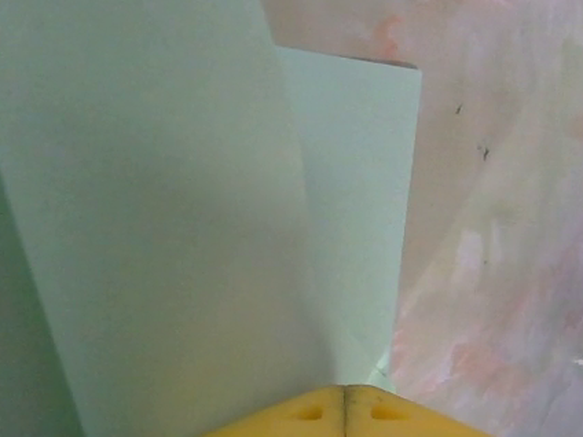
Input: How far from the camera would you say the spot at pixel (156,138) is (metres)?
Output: 0.064
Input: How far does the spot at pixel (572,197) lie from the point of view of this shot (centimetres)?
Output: 16.4
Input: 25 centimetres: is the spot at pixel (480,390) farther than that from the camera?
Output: No
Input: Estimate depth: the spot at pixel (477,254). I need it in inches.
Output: 5.0
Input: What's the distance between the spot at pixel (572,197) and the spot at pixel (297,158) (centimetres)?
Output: 12.3
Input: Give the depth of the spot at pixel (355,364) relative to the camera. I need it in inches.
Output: 3.9
